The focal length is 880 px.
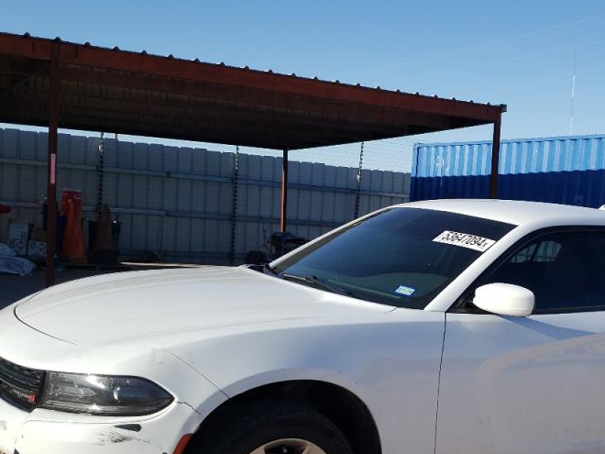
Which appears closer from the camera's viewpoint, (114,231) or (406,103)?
(406,103)

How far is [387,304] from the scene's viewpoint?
3814mm

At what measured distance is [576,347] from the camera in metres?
3.95

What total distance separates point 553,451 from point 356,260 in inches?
53.1

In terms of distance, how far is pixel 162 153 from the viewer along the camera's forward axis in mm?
23723

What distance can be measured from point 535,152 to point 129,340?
547 inches

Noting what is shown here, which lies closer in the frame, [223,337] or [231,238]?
[223,337]

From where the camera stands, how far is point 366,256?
4.49 m

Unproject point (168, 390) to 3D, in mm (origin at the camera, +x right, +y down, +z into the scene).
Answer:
(-468, 577, 3171)

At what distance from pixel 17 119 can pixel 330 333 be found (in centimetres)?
1891

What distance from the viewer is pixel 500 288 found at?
12.1 ft

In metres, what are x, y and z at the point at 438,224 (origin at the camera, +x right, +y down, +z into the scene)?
(0.71, -0.02, 4.54)

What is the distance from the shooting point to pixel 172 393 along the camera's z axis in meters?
3.17

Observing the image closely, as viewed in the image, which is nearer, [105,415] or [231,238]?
[105,415]

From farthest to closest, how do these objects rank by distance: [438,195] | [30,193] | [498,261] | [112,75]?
[30,193] → [438,195] → [112,75] → [498,261]

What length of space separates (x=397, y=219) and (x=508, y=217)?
70cm

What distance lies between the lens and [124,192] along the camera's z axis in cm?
2346

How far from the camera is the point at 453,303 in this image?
12.4ft

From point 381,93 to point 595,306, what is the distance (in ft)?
33.7

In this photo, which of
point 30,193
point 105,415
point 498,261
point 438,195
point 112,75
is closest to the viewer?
point 105,415

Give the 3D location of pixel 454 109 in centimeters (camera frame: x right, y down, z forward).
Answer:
(259, -200, 1494)

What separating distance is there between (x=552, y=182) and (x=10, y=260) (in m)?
10.1

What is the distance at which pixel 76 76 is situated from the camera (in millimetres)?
14161
